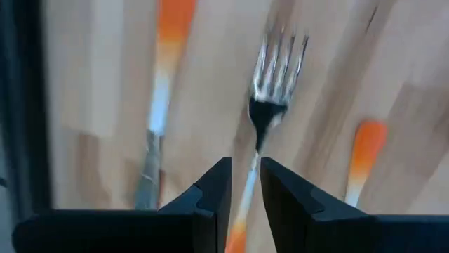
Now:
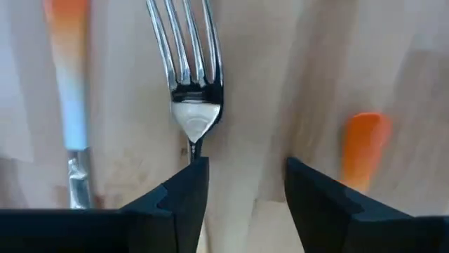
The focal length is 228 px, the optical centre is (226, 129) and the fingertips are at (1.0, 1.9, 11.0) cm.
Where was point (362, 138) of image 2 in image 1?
[367, 139]
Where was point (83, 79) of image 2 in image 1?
[173, 78]
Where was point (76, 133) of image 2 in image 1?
[157, 119]
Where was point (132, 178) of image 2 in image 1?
[192, 158]
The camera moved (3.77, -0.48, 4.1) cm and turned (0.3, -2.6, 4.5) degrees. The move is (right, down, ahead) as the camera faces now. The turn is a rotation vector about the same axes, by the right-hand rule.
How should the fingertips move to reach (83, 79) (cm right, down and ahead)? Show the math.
Same point in image 1: (173, 78)
Lens distortion: small
With the camera's turn undone = (173, 78) rotated by (-0.3, 2.6, -4.5) degrees = (180, 84)
Disparity in x = 180 - 83 = 97 px
Pixels from centre = 180 - 226 = -46 px
Depth = (focal length · move right - pixels from centre · move ahead) / disparity = (228 · 3.77 - (-46) · 4.1) / 97 = (859.56 - (-188.6)) / 97 = 1048.16 / 97 = 10.8 cm
Right of the camera = (x - centre x) · depth / focal length = (83 - 226) · 10.8 / 228 = -6.8 cm
Down from the camera = (y - centre y) · depth / focal length = (79 - 129) · 10.8 / 228 = -2.4 cm
From the fingertips = (right, down, depth) - fingertips = (-6.8, -2.4, 10.8) - (1.0, 1.9, 11.0) = (-7.8, -4.3, -0.2) cm
Between the fingers? no
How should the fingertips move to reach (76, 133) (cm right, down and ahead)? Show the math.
Same point in image 1: (157, 119)
Lens distortion: small
With the camera's turn undone = (157, 119) rotated by (-0.3, 2.6, -4.5) degrees = (168, 125)
Disparity in x = 168 - 76 = 92 px
Pixels from centre = 168 - 226 = -58 px
Depth = (focal length · move right - pixels from centre · move ahead) / disparity = (228 · 3.77 - (-58) · 4.1) / 92 = (859.56 - (-237.8)) / 92 = 1097.36 / 92 = 11.9 cm
Right of the camera = (x - centre x) · depth / focal length = (76 - 226) · 11.9 / 228 = -7.8 cm
Down from the camera = (y - centre y) · depth / focal length = (133 - 129) · 11.9 / 228 = 0.2 cm
From the fingertips = (right, down, depth) - fingertips = (-7.8, 0.2, 11.9) - (1.0, 1.9, 11.0) = (-8.8, -1.7, 0.9) cm
Between the fingers? no
